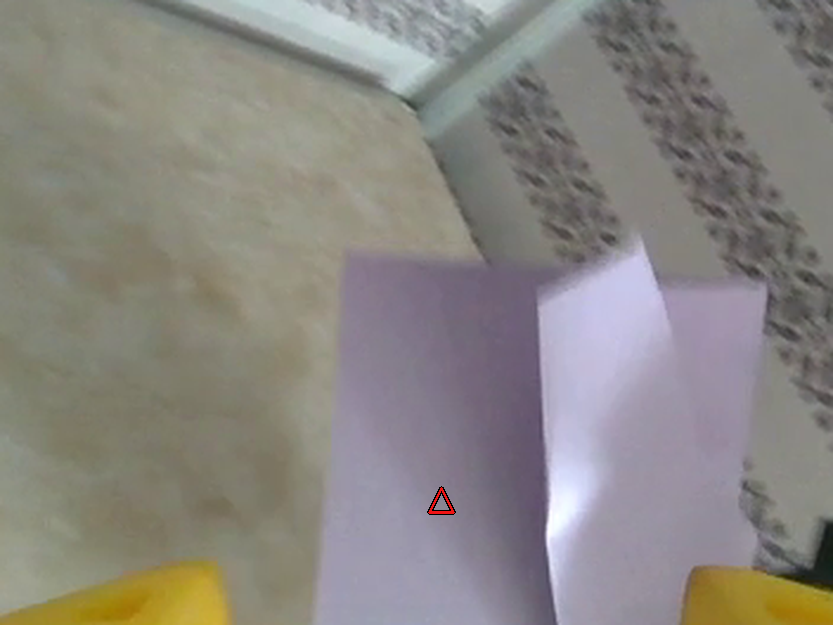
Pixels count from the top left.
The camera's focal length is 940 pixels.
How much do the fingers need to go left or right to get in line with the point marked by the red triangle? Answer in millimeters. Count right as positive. -3
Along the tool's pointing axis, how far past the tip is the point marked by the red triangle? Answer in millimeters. 87
